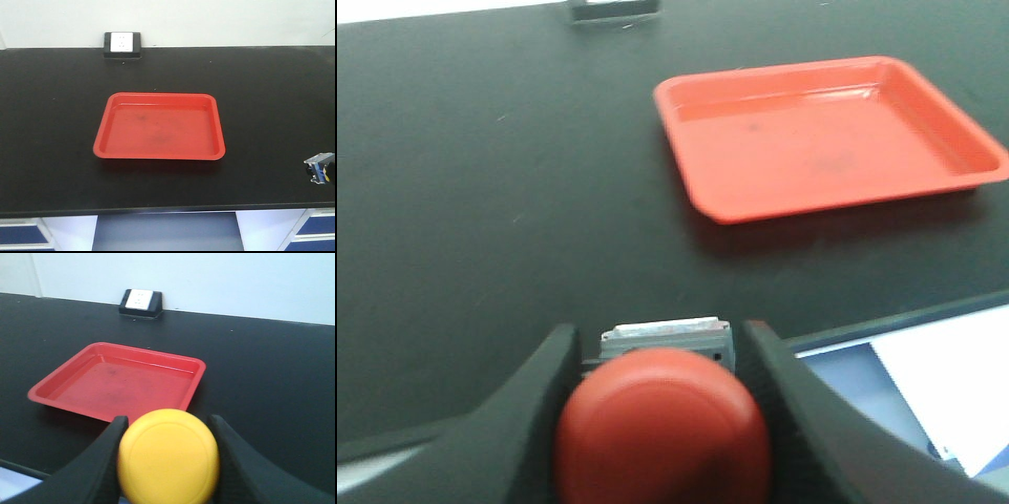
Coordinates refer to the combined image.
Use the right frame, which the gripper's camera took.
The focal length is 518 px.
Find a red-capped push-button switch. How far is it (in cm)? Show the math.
Pixel: (663, 425)
Edges: (558, 426), (765, 426)
Apparent size = 765 - 558 = 207 px
Actual size: about 3.7 cm
Distance = focal length * actual size / apparent size = 518 * 3.7 / 207 = 9.3 cm
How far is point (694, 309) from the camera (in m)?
0.437
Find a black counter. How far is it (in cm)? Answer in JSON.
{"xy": [495, 210], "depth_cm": 52.7}
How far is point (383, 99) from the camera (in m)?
0.687
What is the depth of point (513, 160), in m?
0.588
